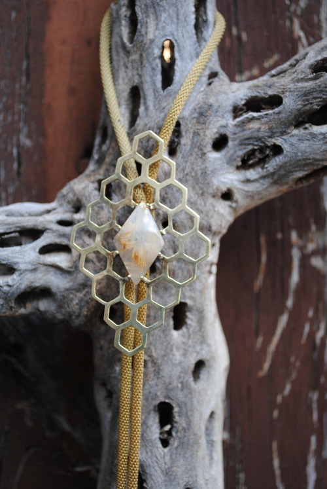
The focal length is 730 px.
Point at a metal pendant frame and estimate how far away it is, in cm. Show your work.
Position in the image: (161, 256)
Edge pixels: (131, 355), (149, 131)
Size in pixels = sqrt((149 - 131)**2 + (355 - 131)**2) = 225 px
Physical size ~ 8.3 cm
Distance = focal length * physical size / size in pixels = 730 * 8.3 / 225 = 26.9 cm
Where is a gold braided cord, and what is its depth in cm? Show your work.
Position in the image: (193, 79)
Edge pixels: (164, 147), (223, 18)
Size in pixels = sqrt((223 - 164)**2 + (147 - 18)**2) = 142 px
Physical size ~ 5.6 cm
Distance = focal length * physical size / size in pixels = 730 * 5.6 / 142 = 28.8 cm
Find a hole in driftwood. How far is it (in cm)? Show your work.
Position in the image: (258, 105)
Edge pixels: (233, 111), (282, 98)
Size in pixels = sqrt((282 - 233)**2 + (111 - 98)**2) = 51 px
Physical size ~ 2.1 cm
Distance = focal length * physical size / size in pixels = 730 * 2.1 / 51 = 30.1 cm
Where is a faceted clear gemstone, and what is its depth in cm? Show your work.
Position in the image: (138, 242)
Edge pixels: (135, 284), (142, 202)
Size in pixels = sqrt((142 - 135)**2 + (284 - 202)**2) = 82 px
Physical size ~ 3.0 cm
Distance = focal length * physical size / size in pixels = 730 * 3.0 / 82 = 26.7 cm
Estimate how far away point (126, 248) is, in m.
0.27
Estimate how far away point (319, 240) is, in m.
0.36
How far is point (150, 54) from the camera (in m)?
0.30
